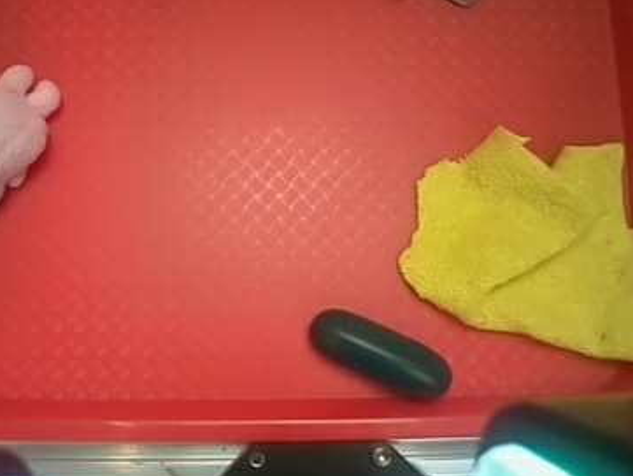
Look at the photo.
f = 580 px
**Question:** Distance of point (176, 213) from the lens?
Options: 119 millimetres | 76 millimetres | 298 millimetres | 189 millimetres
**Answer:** 298 millimetres

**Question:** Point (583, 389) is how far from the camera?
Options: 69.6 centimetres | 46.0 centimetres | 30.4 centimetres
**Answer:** 30.4 centimetres

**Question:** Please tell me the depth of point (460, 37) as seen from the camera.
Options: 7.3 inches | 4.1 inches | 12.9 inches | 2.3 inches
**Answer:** 12.9 inches

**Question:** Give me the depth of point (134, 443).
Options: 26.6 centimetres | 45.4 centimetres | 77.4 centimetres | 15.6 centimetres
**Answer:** 26.6 centimetres

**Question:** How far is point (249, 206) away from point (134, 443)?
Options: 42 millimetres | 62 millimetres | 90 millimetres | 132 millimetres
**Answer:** 132 millimetres

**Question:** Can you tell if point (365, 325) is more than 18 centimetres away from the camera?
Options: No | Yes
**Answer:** Yes

